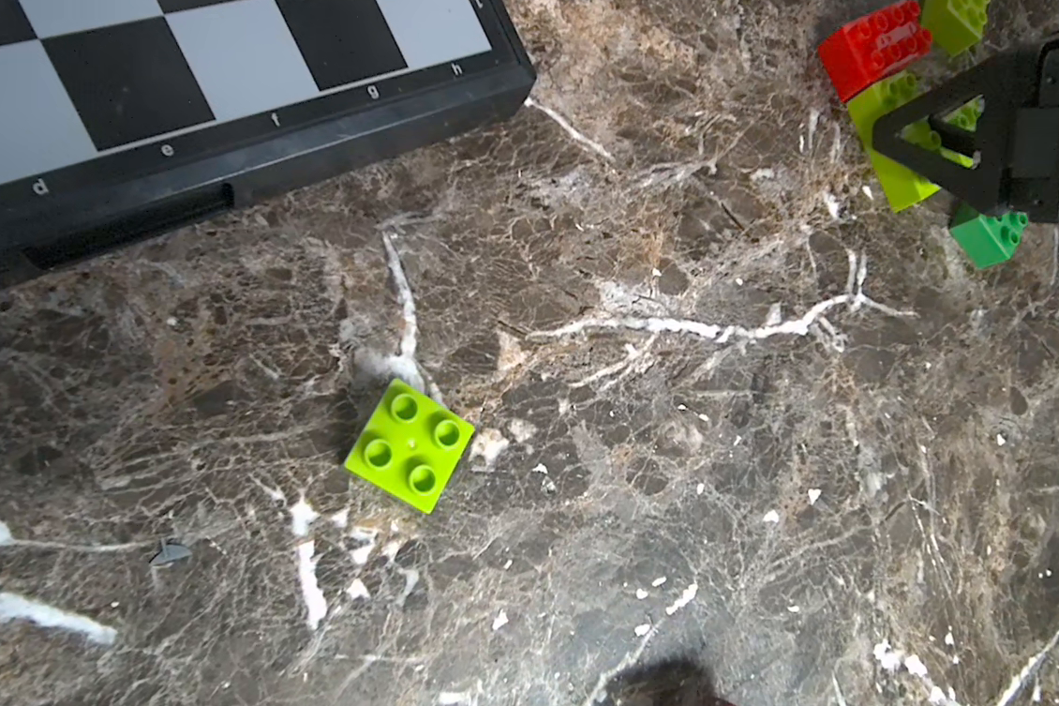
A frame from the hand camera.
Operator: will need to grip the lone lime square brick, how wide is it
I need it in inches.
Robot: 1.3 inches
Operator: Depth of the lone lime square brick from the viewer, in inches?
Robot: 8.2 inches
